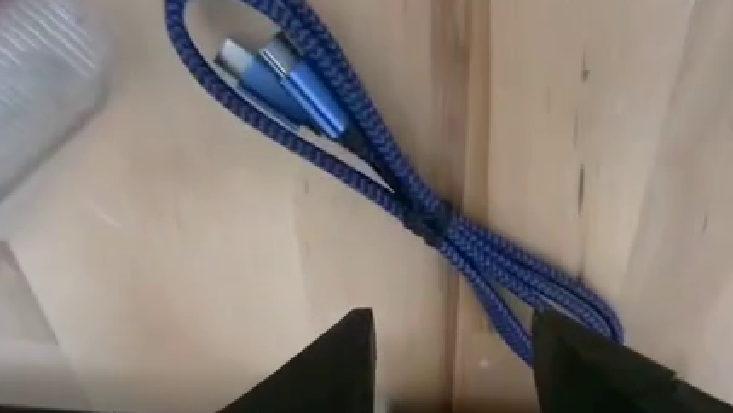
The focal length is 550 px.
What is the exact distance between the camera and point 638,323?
0.516ft

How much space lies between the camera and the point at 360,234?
15.5cm

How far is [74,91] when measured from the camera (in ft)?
0.478

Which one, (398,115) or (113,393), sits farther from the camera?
(113,393)

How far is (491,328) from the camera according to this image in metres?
0.165

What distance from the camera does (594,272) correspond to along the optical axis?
0.151 meters

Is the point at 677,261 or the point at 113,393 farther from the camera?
the point at 113,393

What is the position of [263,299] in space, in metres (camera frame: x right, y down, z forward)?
(-0.031, 0.029, 0.173)

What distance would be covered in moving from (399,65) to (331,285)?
69 mm

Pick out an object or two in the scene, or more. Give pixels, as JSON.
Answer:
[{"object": "purple cable", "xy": [377, 162]}]

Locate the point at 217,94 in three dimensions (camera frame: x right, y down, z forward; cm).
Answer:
(-3.5, -2.6, 13.4)

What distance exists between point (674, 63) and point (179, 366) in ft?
0.574

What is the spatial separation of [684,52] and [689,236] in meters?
0.050

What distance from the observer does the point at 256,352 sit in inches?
7.27

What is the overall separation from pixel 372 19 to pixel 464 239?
0.060 metres

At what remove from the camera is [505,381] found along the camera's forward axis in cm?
17.6

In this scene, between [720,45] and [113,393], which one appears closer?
[720,45]

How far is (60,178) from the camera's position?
6.30 inches
